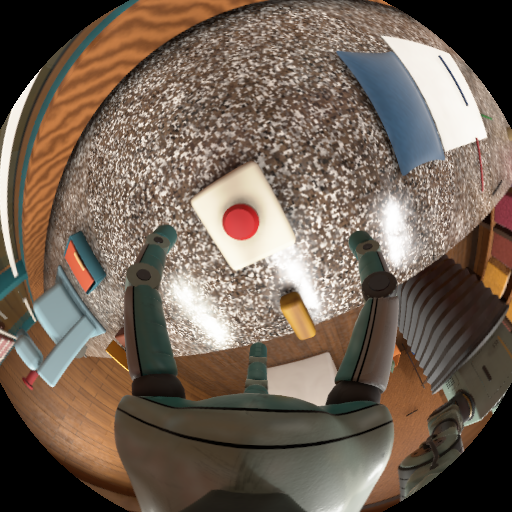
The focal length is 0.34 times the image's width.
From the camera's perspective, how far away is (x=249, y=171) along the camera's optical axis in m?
0.180

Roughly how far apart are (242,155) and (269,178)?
1.88 inches

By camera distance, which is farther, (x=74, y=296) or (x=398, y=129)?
(x=74, y=296)

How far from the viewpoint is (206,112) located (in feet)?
0.566

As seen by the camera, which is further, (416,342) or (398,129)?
(416,342)

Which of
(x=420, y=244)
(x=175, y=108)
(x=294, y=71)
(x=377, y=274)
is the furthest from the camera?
(x=420, y=244)

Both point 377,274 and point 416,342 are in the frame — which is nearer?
point 377,274

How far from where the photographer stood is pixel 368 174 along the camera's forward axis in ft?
0.620

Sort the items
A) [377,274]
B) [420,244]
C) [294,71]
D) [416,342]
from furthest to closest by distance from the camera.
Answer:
[416,342] → [420,244] → [294,71] → [377,274]

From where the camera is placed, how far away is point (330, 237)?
23.5cm

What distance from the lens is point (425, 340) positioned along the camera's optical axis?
1.129ft

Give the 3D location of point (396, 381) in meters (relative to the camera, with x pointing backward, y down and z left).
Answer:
(-1.423, 1.841, -2.061)

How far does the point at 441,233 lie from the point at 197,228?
0.469m

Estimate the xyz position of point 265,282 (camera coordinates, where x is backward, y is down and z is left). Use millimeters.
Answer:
(-275, 43, -15)

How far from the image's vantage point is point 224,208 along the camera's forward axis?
20.1 cm

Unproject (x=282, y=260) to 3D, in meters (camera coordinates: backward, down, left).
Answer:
(-0.257, 0.007, -0.040)

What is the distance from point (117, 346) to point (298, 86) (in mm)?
731

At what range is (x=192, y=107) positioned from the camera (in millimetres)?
168

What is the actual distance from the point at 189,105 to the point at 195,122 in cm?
3.4

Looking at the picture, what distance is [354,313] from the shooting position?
4.777 feet

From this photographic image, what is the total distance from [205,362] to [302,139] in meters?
2.613

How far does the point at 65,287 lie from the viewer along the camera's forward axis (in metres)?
0.360

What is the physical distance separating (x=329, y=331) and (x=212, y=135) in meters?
1.881
